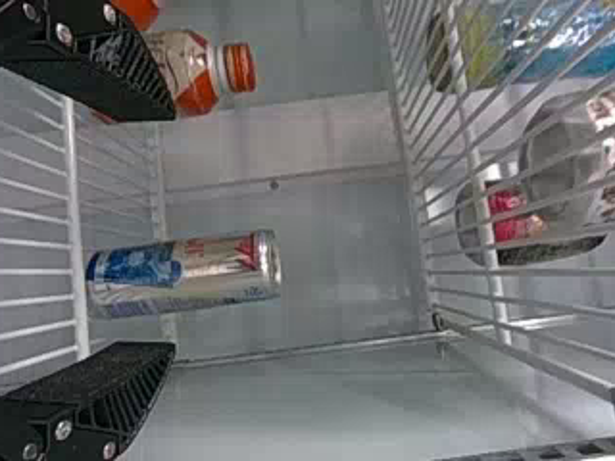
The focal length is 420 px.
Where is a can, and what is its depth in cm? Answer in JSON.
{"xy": [193, 273], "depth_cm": 28.9}
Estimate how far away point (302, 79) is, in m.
0.484
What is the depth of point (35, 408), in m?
0.108
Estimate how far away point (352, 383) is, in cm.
29.3
